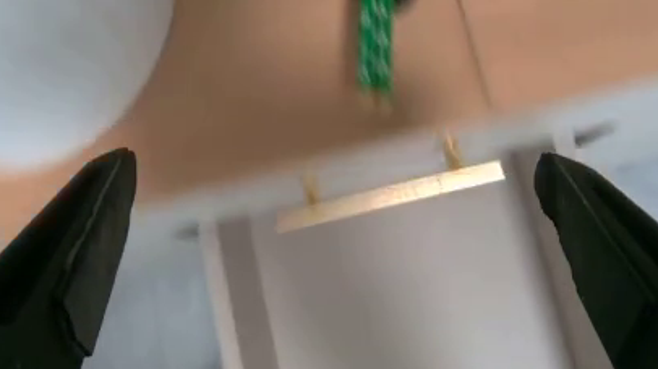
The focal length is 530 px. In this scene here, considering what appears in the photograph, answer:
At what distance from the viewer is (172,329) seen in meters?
1.019

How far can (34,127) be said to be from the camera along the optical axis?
0.651 feet

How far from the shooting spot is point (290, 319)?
63.3 cm

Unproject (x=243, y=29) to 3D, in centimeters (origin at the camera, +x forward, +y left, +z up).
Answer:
(24.1, 3.9, 7.1)

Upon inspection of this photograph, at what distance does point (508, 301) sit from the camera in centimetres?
62.1

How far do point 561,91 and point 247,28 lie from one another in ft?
0.454

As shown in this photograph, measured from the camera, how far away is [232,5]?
0.799ft

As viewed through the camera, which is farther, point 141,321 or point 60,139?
point 141,321

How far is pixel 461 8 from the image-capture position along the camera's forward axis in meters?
0.233

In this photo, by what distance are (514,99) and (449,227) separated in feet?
1.391

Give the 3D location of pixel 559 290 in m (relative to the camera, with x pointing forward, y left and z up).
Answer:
(0.604, -0.254, -0.118)

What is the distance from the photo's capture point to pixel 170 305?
1025 mm

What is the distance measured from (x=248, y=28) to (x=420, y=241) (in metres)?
0.445

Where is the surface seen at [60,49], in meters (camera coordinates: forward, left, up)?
(0.177, 0.092, 0.046)

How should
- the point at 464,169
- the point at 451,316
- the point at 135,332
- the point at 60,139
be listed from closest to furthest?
1. the point at 60,139
2. the point at 464,169
3. the point at 451,316
4. the point at 135,332

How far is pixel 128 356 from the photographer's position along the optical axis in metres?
1.025

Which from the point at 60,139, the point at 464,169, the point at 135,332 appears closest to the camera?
the point at 60,139

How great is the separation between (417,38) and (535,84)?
0.174 feet

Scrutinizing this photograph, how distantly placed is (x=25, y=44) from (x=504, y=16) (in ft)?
0.610

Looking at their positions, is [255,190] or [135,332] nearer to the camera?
[255,190]

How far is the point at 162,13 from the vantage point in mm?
226

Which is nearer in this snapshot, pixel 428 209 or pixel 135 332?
pixel 428 209

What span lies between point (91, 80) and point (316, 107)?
93 mm
